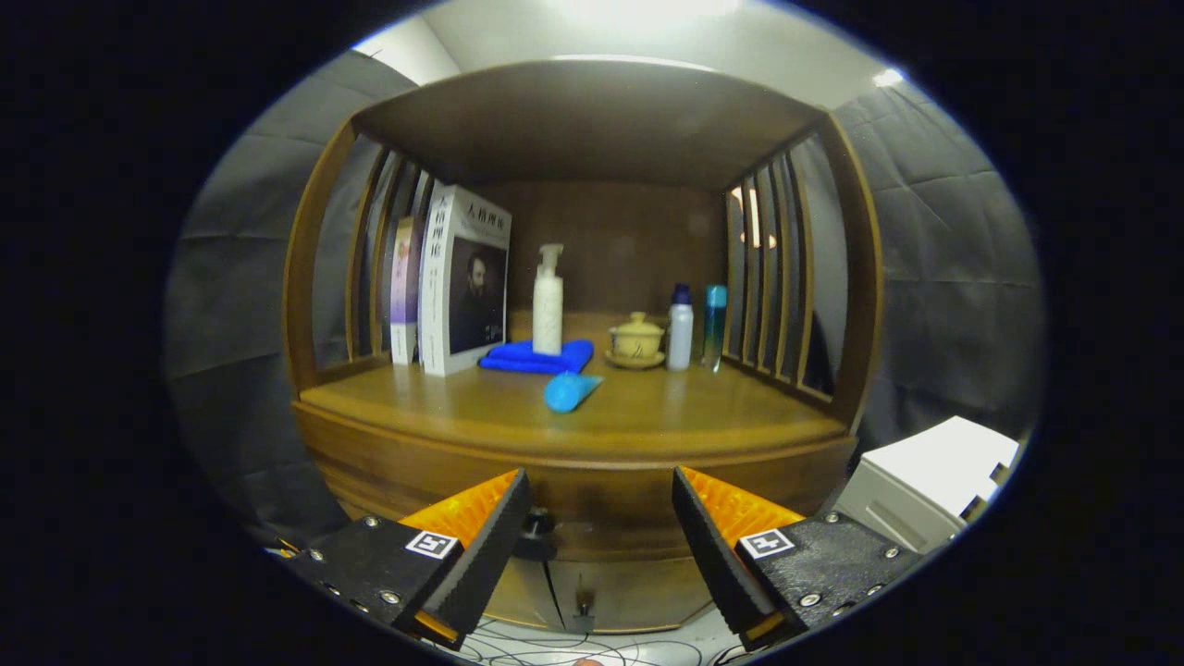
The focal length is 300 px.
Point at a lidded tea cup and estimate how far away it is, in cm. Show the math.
Location: (636, 340)
Edge pixels: (610, 340), (661, 340)
Size in pixels = 661 - 610 = 51 px
Physical size ≈ 7.0 cm
Depth = focal length × physical size / size in pixels = 300 × 7.0 / 51 = 41.2 cm
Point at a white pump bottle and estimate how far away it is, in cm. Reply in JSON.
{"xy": [548, 301], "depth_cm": 41.8}
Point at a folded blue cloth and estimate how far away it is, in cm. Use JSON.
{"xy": [536, 357], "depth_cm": 38.5}
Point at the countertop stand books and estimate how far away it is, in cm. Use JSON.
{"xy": [458, 282], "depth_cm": 34.0}
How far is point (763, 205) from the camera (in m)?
0.344
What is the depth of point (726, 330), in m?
0.486
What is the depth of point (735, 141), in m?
0.277
